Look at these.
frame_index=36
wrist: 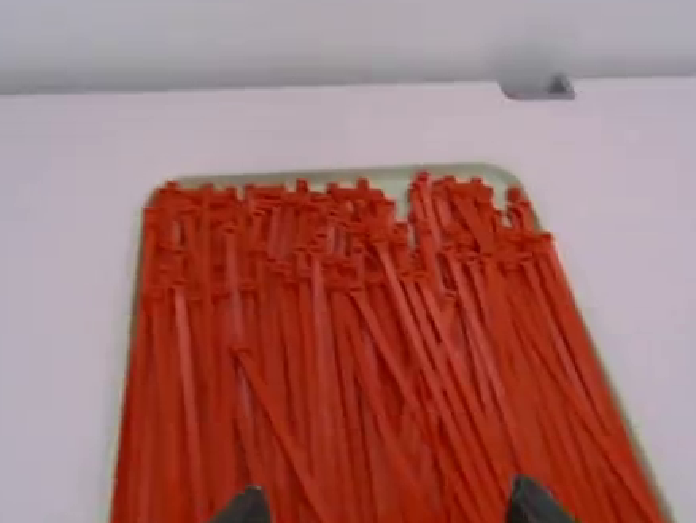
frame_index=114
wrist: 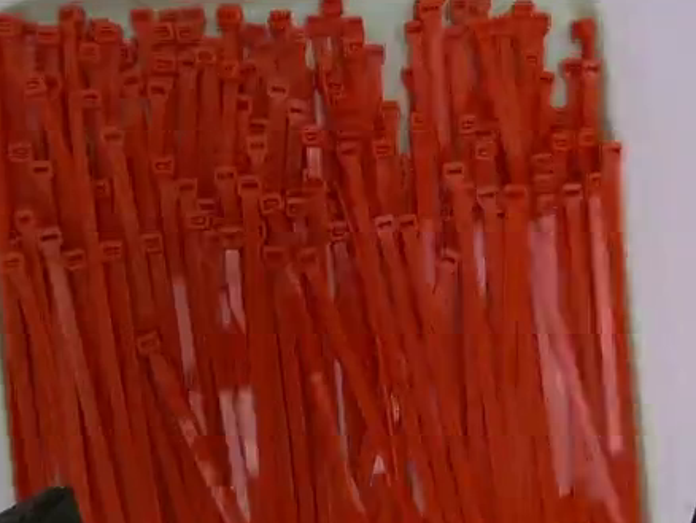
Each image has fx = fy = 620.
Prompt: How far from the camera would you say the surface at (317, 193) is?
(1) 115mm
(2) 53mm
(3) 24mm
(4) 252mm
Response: 4

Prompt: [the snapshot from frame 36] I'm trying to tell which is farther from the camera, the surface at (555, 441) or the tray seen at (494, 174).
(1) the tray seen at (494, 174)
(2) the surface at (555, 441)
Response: 1

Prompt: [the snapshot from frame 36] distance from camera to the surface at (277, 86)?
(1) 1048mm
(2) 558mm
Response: 2

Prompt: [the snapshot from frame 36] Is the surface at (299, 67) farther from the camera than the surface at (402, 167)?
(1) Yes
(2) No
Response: 1

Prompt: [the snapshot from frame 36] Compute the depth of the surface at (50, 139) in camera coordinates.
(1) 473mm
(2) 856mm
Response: 1

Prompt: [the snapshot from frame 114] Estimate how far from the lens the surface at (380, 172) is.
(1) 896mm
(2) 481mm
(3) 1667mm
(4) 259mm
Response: 4

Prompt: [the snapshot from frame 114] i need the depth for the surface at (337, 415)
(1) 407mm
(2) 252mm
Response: 2

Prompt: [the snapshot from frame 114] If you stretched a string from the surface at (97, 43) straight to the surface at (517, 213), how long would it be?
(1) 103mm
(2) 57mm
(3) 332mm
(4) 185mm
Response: 4

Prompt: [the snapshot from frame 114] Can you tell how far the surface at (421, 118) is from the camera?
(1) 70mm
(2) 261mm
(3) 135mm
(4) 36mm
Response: 2

